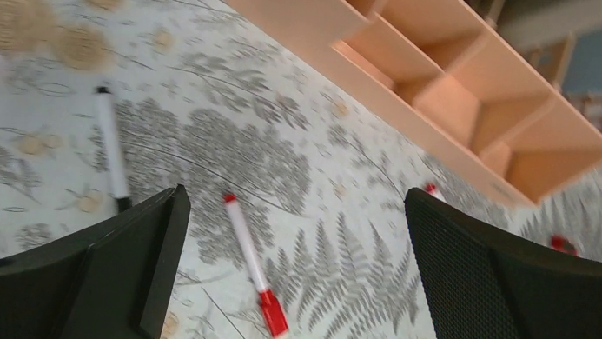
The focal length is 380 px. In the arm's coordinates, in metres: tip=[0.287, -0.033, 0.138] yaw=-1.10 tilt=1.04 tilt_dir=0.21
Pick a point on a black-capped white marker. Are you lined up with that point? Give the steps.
Black-capped white marker: pixel (105, 106)
Where the gripper would land if lowered vertically: (223, 188)
Gap right in the picture ≈ -0.078 m
Gap up in the picture ≈ 0.051 m
Picture right, in the arm's axes = (cos(yaw), sin(yaw)) = (cos(-1.10), sin(-1.10)) = (0.454, -0.891)
Picture up, in the arm's axes = (-sin(yaw), cos(yaw)) = (0.891, 0.454)
Move = gap right · picture right + gap up · picture up = -0.078 · (0.454, -0.891) + 0.051 · (0.891, 0.454) = (0.010, 0.093) m
Goal = tip + move = (0.287, -0.033) + (0.010, 0.093) = (0.297, 0.060) m
Distance to move = √(0.010² + 0.093²) = 0.094 m
Lined up (within 0.02 m)? 0.094 ≥ 0.02, so no
